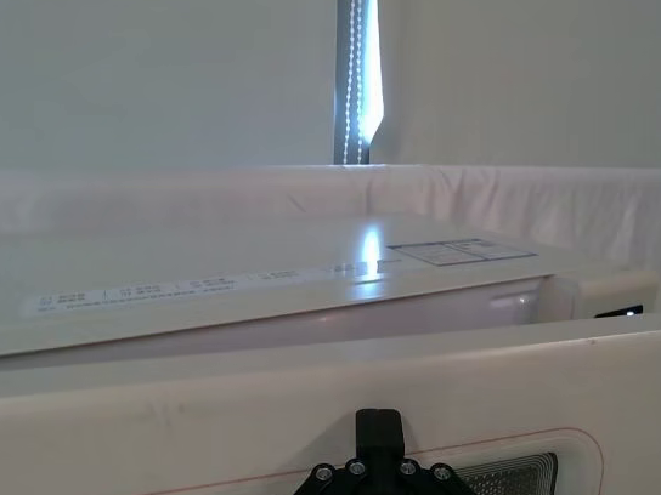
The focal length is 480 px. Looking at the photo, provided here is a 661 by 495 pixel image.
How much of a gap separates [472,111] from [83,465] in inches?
33.28

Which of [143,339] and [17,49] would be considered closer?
[143,339]

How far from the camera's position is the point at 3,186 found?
43.3 centimetres

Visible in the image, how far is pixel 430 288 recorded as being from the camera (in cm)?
25.8

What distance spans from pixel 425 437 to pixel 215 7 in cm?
67.3

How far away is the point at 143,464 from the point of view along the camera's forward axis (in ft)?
0.530

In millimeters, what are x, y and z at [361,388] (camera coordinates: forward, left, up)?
(172, -11, -51)

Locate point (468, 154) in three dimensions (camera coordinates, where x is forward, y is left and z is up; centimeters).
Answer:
(88.2, -25.5, 17.2)

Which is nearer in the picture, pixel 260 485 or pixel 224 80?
pixel 260 485

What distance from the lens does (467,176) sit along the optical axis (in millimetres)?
646

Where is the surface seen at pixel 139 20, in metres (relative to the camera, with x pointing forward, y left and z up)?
(0.644, 0.253, 0.302)

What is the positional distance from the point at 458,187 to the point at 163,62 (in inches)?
17.20

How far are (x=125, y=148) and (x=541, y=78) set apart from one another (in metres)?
0.736

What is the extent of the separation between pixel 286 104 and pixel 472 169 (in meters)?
0.301

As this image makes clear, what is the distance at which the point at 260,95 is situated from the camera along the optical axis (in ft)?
2.395

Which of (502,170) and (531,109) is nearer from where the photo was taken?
(502,170)

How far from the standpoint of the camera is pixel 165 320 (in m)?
0.206

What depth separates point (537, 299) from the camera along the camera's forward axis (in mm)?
287

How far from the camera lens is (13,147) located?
61.8 centimetres

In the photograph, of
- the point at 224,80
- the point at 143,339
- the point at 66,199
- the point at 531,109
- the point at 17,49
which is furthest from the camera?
the point at 531,109

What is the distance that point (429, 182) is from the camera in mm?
617

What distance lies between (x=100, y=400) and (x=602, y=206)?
2.643ft

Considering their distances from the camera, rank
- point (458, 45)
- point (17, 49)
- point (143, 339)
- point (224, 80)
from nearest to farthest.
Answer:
point (143, 339), point (17, 49), point (224, 80), point (458, 45)
